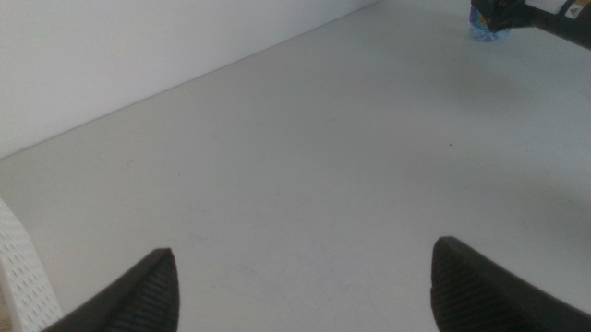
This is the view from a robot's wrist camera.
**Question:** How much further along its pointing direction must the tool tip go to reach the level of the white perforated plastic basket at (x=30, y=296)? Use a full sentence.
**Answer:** The remaining forward travel before the fingers are even with the white perforated plastic basket is 0.198 m.

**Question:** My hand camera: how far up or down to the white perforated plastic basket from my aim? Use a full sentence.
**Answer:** Viewed through the wrist-mounted camera, the white perforated plastic basket is displaced vertically from the gripper's boresight by 0.163 m down.

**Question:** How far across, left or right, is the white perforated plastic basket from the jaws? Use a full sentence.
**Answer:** For the fingers to line up with the white perforated plastic basket, the hand should shift 0.233 m left.

